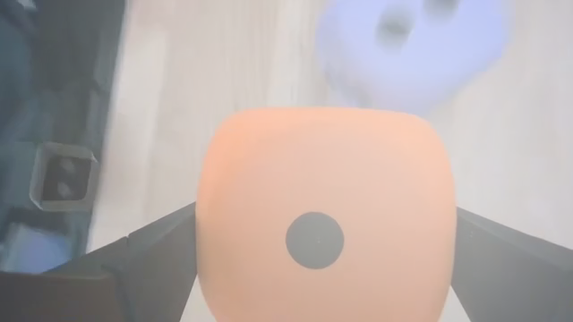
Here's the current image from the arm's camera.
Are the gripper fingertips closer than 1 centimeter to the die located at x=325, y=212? no
